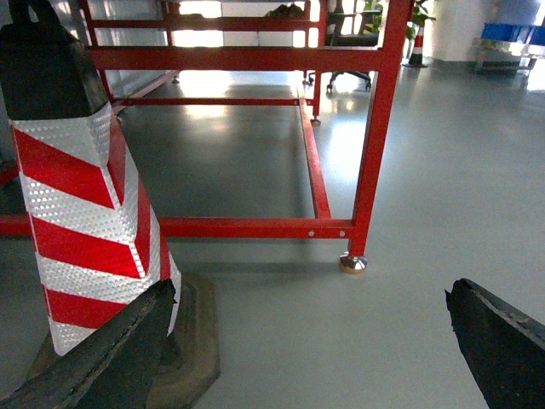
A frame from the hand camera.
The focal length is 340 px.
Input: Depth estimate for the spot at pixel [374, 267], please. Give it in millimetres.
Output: 968 mm.
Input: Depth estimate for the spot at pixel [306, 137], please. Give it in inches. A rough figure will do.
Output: 58 in.
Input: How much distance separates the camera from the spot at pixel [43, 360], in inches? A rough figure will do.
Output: 27 in.
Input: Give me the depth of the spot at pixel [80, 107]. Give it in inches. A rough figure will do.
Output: 18 in.
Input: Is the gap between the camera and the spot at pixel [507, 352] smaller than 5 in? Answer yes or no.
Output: Yes.
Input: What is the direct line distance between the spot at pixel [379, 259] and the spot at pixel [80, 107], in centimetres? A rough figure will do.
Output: 83 cm.
